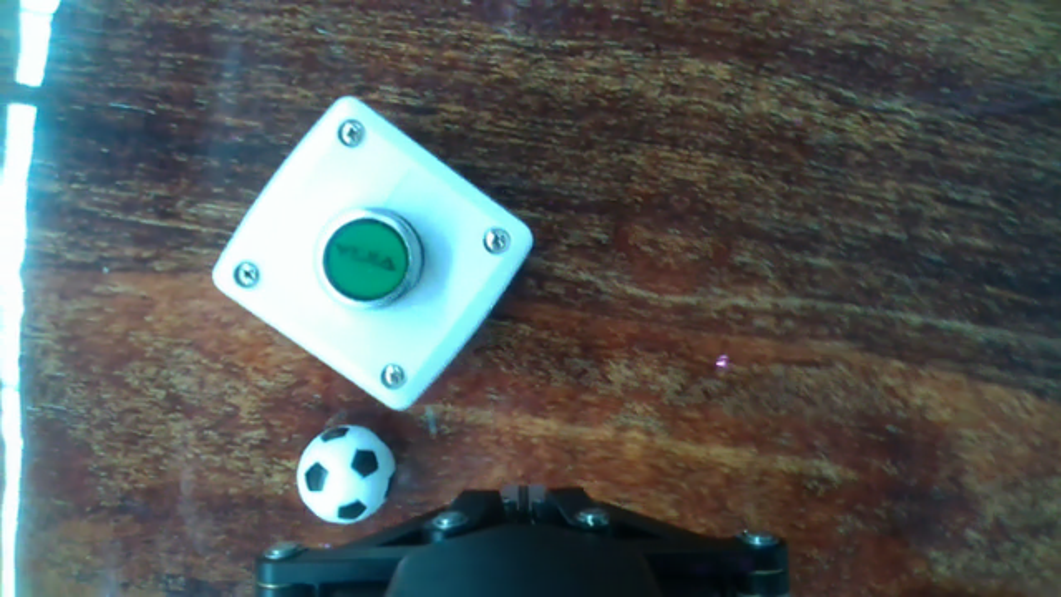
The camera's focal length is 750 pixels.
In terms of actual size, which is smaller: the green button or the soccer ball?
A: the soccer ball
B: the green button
B
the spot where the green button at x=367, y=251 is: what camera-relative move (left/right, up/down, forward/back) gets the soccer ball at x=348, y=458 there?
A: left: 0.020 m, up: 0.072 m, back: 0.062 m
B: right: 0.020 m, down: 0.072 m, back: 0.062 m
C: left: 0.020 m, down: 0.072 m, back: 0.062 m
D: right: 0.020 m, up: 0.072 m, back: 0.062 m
D
